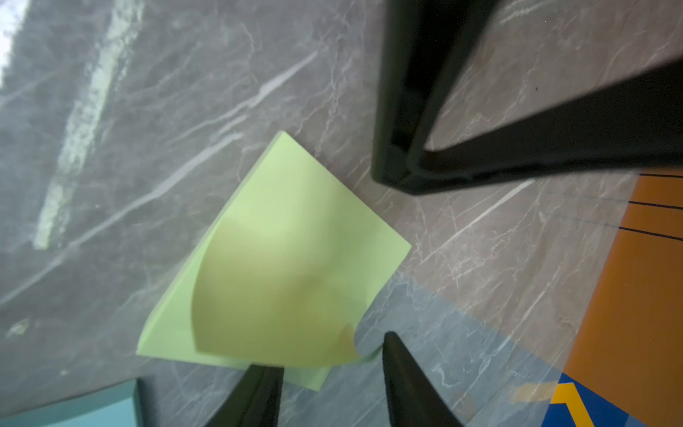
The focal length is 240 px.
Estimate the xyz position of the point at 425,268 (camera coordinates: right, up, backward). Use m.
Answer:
(0.055, -0.034, -0.143)

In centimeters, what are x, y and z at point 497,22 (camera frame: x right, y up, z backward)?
(9.1, 9.6, -13.2)

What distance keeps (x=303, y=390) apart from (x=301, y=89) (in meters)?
0.129

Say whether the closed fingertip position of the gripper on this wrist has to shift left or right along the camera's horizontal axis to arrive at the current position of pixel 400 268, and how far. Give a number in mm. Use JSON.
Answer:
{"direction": "right", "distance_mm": 36}

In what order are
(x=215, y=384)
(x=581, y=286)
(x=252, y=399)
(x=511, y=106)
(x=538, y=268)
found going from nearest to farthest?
(x=252, y=399), (x=215, y=384), (x=511, y=106), (x=538, y=268), (x=581, y=286)

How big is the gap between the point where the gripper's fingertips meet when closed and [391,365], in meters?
0.022

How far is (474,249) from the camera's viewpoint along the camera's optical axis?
0.533 ft

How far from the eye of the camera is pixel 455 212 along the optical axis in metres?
0.146

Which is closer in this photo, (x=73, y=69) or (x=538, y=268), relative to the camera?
(x=73, y=69)

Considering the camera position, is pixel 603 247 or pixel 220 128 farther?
pixel 603 247

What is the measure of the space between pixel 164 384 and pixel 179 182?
7.1cm

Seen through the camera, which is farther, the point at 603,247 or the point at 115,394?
the point at 603,247

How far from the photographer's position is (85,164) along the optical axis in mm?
68

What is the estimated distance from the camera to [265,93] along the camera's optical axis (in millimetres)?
86

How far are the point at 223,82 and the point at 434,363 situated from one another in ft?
0.647

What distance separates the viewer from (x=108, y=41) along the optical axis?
6.6cm

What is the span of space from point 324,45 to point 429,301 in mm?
143

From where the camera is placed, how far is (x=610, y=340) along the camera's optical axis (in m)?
0.308

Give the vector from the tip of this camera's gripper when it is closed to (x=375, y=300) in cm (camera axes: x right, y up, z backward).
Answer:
(2.1, 0.4, -3.4)

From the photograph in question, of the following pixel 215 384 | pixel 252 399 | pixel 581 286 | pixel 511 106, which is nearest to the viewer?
pixel 252 399

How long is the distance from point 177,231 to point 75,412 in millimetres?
58

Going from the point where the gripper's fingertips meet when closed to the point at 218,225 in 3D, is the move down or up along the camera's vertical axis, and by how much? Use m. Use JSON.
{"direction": "up", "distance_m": 0.045}

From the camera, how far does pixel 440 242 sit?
145 mm

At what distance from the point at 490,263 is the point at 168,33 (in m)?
0.212

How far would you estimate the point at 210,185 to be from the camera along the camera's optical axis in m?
0.083

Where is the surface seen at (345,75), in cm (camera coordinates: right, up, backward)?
(0.5, 5.1, -9.8)

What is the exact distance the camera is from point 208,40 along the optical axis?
0.248 ft
